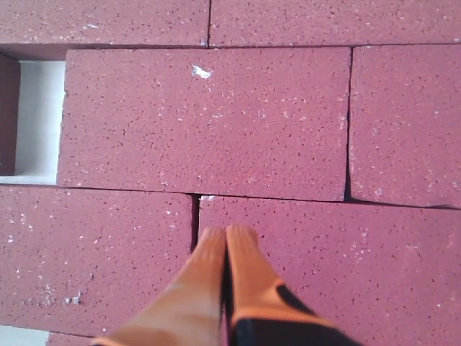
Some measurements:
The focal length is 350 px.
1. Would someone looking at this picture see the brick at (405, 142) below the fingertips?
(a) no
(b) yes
a
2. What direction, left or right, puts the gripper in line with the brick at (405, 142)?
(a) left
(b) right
b
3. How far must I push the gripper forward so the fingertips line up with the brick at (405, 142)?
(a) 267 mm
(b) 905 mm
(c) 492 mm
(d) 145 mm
d
